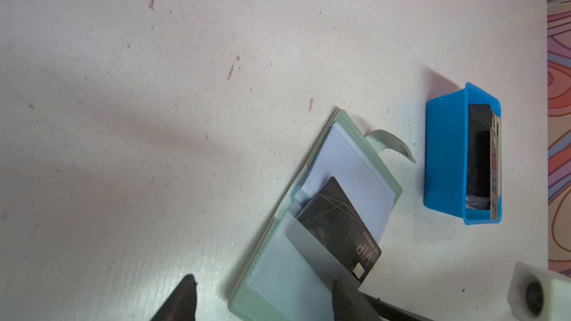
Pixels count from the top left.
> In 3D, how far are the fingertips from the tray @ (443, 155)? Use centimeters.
Around 25.3 centimeters
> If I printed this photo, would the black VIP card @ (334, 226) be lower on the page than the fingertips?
No
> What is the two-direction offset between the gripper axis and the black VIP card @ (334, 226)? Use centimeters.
Right by 5.4 centimeters, down by 4.7 centimeters
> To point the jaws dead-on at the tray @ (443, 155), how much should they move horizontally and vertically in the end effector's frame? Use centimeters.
Right by 18.7 centimeters, down by 3.6 centimeters
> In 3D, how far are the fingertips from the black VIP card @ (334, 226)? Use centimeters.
Around 11.0 centimeters
